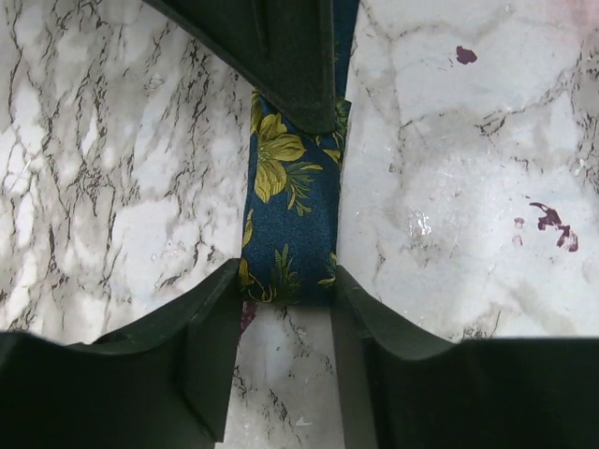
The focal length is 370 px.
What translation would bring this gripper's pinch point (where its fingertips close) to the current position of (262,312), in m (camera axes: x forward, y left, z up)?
(0.005, 0.010, -0.017)

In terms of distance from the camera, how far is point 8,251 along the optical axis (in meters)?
0.165

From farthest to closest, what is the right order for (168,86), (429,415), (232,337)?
(168,86) > (232,337) > (429,415)

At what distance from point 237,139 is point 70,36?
0.325ft

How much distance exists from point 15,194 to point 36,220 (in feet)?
0.056

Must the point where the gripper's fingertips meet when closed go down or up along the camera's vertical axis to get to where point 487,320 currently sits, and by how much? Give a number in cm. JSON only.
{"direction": "down", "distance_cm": 1.8}

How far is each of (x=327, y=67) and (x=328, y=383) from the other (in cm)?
12.2

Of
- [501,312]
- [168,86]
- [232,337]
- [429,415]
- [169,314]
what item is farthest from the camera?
[168,86]

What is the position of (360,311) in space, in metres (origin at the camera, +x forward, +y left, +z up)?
(0.094, -0.015, -0.021)

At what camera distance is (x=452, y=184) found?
15.5cm

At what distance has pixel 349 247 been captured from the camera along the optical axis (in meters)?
0.155

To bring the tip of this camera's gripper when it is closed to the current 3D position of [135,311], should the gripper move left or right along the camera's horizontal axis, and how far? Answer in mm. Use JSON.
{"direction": "left", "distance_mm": 66}

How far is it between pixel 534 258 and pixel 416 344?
0.108 m

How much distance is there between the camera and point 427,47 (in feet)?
0.532

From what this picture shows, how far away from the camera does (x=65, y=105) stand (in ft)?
0.561

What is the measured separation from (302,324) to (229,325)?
0.046 meters

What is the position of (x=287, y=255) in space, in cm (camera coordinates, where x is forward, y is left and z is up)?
(13.6, 0.5, -1.0)

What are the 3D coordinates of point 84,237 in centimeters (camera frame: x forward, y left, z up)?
(16.3, 9.8, -0.4)

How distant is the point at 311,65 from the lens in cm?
13.0

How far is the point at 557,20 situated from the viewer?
0.523ft

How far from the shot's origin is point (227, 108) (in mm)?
165

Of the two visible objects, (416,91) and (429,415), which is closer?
(429,415)

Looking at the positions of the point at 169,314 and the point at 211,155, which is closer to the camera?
the point at 169,314

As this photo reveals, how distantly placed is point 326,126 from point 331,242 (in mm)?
45

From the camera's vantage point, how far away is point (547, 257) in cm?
14.9

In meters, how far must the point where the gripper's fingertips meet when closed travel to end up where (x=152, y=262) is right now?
0.060

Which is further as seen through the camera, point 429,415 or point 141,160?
point 141,160
